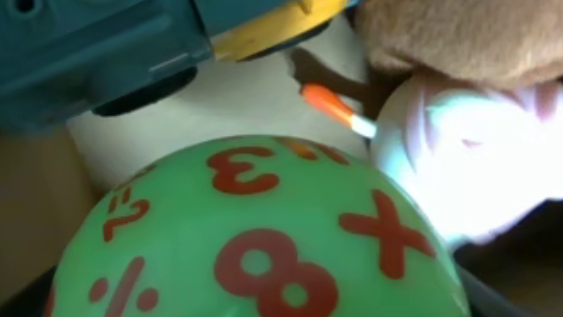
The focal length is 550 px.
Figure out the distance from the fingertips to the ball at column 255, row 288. ~4 cm
